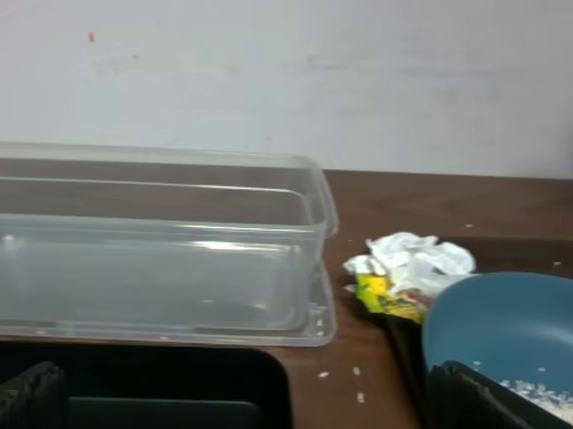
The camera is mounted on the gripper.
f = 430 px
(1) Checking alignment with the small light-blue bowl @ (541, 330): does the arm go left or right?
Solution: Right
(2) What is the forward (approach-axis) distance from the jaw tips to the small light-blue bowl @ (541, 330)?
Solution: 18.5 centimetres
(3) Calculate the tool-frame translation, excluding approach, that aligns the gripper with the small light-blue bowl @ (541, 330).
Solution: Right 22.4 centimetres / down 13.3 centimetres
